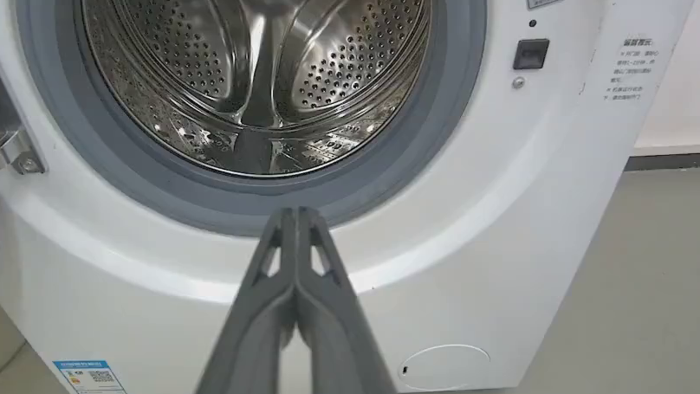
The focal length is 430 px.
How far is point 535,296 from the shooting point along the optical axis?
1.556ft

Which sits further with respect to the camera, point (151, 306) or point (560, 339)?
point (560, 339)

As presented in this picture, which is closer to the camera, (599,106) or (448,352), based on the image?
(599,106)

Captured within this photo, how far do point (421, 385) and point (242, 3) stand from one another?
610 millimetres

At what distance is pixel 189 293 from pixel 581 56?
1.337 feet

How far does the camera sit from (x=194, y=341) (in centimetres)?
47.7

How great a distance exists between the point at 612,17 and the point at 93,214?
447mm

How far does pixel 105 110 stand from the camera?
37.1 cm

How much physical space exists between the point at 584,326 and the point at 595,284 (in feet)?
0.331

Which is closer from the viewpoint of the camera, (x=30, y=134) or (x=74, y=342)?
(x=30, y=134)

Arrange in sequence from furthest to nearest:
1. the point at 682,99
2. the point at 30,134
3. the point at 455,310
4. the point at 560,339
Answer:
the point at 682,99 > the point at 560,339 > the point at 455,310 > the point at 30,134

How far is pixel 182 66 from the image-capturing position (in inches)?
27.17

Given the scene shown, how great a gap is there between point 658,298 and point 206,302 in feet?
2.453

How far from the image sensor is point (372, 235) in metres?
0.426

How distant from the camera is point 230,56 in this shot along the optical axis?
2.249 feet

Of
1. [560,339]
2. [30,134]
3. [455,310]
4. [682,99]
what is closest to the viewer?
[30,134]

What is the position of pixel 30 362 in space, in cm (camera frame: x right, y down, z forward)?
(-51.8, 27.1, 63.2)

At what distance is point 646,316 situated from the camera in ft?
2.393

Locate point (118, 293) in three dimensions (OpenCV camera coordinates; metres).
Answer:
(-0.240, 0.101, 0.417)

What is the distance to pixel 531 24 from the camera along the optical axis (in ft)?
1.029

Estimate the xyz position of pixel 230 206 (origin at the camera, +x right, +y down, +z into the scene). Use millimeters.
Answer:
(-118, 10, 409)

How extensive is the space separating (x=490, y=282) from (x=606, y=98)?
206mm

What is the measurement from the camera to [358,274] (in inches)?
17.73
